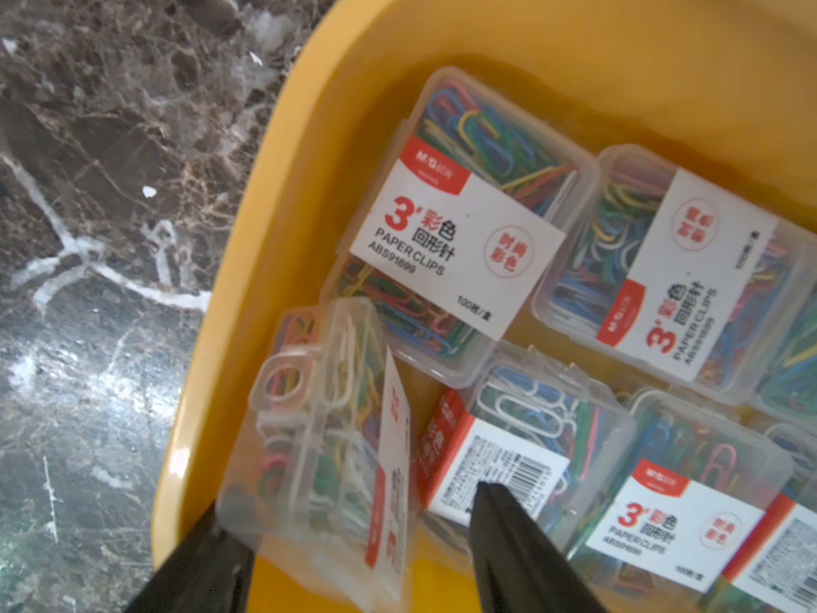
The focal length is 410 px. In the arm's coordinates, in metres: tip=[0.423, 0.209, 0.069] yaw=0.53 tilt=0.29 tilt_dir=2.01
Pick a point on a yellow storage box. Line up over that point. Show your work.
Yellow storage box: pixel (605, 5)
Going straight down, the gripper lands at: (361, 393)
Offset right in the image ≈ 0.043 m
Offset up in the image ≈ 0.098 m
Image right, in the arm's axes = (cos(yaw), sin(yaw)) = (cos(0.53), sin(0.53)) = (0.863, 0.506)
Image up, in the arm's axes = (-sin(yaw), cos(yaw)) = (-0.506, 0.863)
Move = offset right × image right + offset up × image up = 0.043 × (0.863, 0.506) + 0.098 × (-0.506, 0.863) = (-0.012, 0.106) m
New position = tip + move = (0.423, 0.209) + (-0.012, 0.106) = (0.411, 0.315) m
Length of the move = √((-0.012)² + 0.106²) = 0.107 m
Already lined up (within 0.02 m)? 0.107 ≥ 0.02, so no
